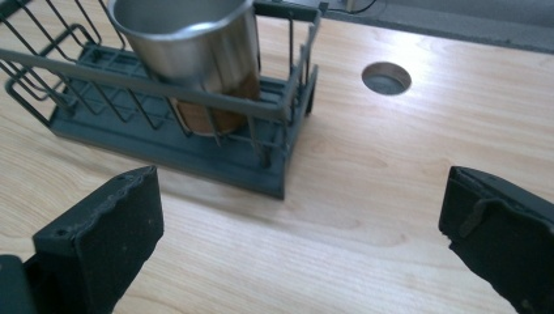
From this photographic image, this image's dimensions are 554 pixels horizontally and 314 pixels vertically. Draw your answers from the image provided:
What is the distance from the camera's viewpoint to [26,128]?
0.278 meters

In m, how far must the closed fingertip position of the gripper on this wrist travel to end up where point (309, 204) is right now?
0.116

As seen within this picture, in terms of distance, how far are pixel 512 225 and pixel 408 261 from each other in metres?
0.152

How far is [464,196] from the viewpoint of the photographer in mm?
75

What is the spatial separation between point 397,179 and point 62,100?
0.296 metres

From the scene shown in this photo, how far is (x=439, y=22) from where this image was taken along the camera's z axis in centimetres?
139.3

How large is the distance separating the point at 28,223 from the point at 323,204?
0.236 metres

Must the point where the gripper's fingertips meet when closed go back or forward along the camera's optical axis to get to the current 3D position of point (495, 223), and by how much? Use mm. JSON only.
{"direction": "back", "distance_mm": 46}

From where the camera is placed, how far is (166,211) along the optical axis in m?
0.225

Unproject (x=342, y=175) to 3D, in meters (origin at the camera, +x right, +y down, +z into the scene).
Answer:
(0.055, 0.016, 0.235)

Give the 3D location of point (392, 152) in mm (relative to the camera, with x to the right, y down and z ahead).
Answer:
(100, -4, 245)

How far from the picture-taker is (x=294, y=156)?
0.812ft

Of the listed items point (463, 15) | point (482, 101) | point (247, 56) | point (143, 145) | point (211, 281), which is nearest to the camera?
point (247, 56)

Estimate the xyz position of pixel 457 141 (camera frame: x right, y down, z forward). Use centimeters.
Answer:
(15.9, -1.3, 24.8)

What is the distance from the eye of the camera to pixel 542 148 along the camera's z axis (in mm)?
240

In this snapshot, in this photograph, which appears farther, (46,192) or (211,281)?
(46,192)

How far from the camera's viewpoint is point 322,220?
0.216 metres

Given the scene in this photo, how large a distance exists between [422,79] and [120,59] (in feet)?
0.978

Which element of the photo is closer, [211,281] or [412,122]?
[211,281]

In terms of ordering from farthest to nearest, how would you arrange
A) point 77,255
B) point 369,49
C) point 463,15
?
1. point 463,15
2. point 369,49
3. point 77,255

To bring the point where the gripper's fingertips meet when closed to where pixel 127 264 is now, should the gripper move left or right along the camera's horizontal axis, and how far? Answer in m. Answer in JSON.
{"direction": "left", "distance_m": 0.046}

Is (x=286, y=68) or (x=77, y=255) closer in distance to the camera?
(x=77, y=255)

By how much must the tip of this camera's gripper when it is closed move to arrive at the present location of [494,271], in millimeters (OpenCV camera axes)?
(44, 21, -45)

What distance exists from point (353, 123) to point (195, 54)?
169mm

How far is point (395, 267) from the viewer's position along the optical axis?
19.6 centimetres

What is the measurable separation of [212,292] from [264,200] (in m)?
0.075

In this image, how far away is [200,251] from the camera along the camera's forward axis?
0.207 m
